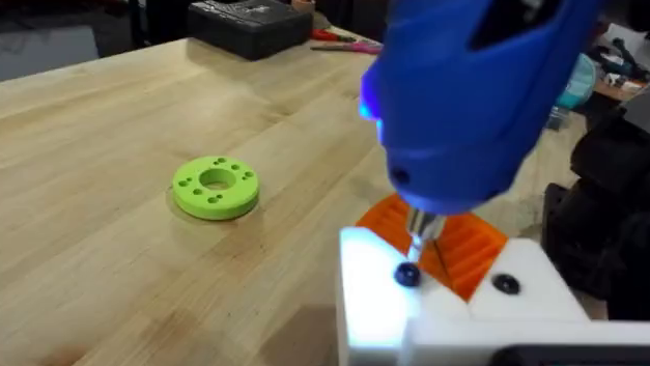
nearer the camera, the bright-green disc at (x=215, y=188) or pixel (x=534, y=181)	The bright-green disc at (x=215, y=188)
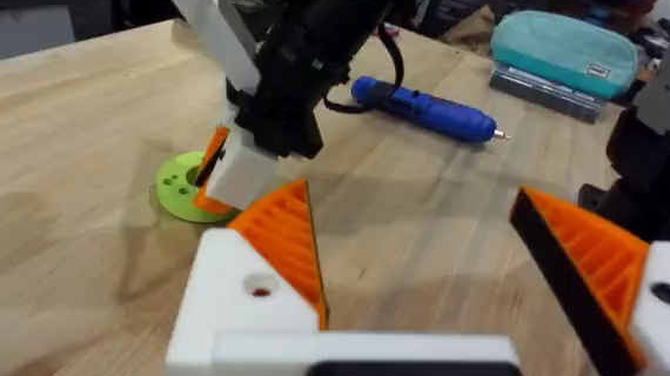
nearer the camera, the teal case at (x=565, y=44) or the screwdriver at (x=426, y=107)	The screwdriver
